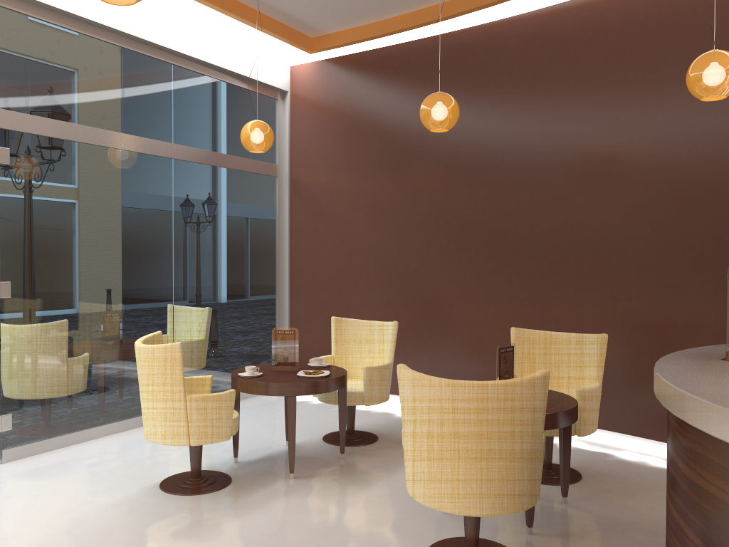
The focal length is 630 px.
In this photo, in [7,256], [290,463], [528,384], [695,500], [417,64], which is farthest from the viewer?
[417,64]

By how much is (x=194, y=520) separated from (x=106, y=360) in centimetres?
226

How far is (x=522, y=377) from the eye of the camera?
113 inches

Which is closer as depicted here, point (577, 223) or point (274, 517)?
point (274, 517)

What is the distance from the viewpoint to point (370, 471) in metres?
4.58

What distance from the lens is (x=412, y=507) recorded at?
391 cm

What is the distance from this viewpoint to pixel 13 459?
4.78 m

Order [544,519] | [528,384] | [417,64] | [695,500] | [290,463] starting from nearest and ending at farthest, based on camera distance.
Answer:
[695,500] → [528,384] → [544,519] → [290,463] → [417,64]

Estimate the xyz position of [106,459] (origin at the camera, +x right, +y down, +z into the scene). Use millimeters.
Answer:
(-1972, 1422, 4824)

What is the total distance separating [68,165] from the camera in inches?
203

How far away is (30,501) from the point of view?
3993 mm

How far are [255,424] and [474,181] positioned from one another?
123 inches

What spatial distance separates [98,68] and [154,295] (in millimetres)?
2045

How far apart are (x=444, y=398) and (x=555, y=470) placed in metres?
2.09

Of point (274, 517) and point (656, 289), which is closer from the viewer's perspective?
point (274, 517)

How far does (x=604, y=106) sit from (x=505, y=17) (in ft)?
4.89

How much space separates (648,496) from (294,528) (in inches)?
90.5

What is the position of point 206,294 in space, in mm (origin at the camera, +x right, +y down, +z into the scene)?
(-1616, 214, 6442)

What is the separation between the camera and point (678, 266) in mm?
4876

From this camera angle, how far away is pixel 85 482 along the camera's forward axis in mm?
4328

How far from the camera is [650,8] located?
5016 mm

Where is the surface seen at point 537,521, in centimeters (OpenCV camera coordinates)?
(102, 145, 371)

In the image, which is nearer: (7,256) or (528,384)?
(528,384)
